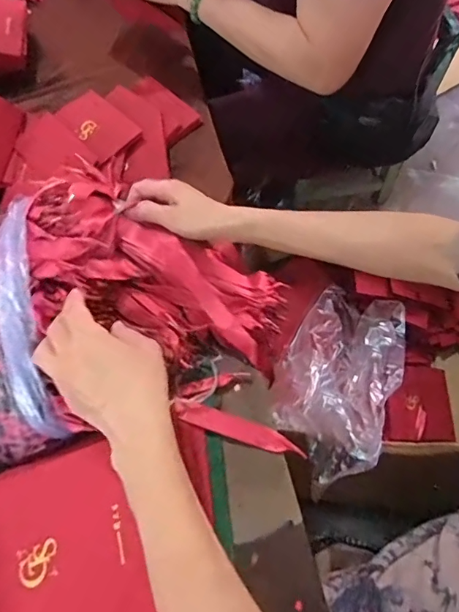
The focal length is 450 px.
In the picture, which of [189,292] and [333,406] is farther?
[333,406]

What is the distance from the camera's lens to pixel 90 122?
0.638 meters

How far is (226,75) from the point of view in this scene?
0.976 metres

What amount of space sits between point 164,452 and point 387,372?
0.498 m

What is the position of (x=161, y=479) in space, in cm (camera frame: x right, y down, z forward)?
(-4.1, 10.9, 33.8)

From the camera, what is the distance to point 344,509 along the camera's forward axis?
0.880 m

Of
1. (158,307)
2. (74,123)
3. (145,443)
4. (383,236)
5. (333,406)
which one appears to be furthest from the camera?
(333,406)

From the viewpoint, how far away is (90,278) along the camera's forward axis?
46.0cm

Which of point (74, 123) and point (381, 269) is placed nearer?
point (381, 269)

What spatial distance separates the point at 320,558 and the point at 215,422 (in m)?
0.445

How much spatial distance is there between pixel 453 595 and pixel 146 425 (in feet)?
1.148

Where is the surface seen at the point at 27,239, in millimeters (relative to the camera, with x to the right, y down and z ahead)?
(-191, -70, 461)

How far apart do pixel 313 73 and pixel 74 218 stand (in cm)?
36.3

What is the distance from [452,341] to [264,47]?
0.690 metres

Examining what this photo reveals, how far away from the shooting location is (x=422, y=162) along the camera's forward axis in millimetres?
1125

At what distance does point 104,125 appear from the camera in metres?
0.635

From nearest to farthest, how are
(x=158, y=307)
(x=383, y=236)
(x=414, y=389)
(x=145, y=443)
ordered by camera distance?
(x=145, y=443)
(x=383, y=236)
(x=158, y=307)
(x=414, y=389)

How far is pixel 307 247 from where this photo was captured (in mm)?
474

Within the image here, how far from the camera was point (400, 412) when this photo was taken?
884 mm

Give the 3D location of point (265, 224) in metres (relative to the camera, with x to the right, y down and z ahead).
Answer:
(0.040, -0.090, 0.473)

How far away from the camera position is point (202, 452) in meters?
0.487

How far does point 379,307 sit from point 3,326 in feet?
2.211

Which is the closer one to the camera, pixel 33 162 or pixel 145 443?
pixel 145 443
